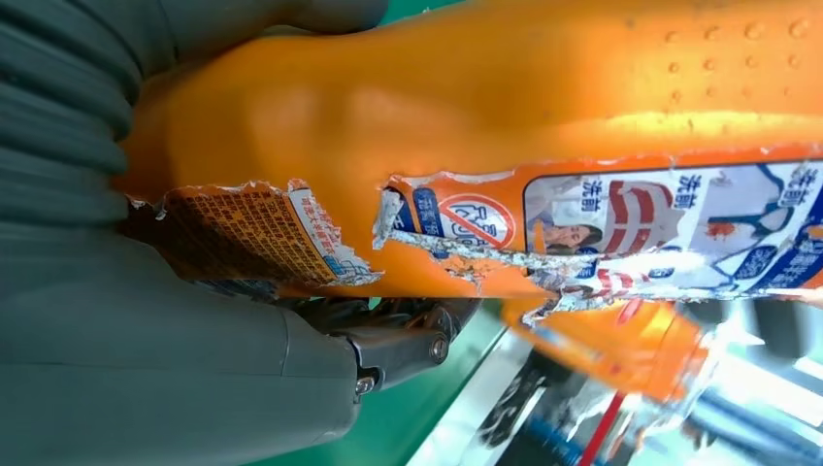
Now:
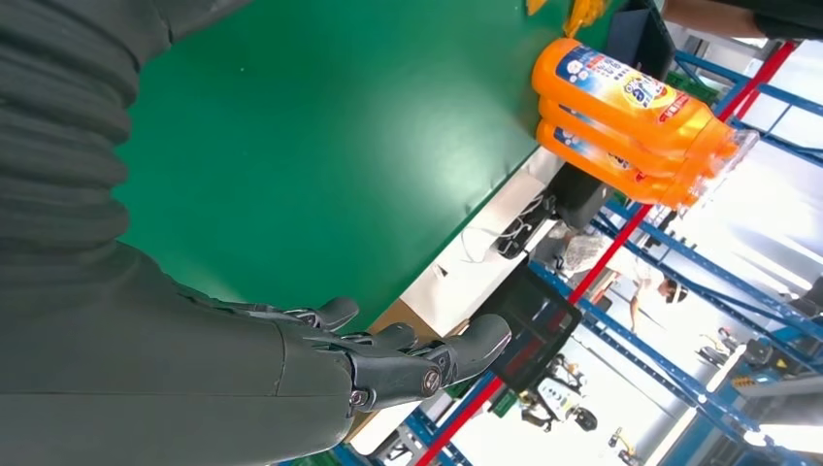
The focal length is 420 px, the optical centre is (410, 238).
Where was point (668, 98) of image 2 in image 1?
[625, 292]
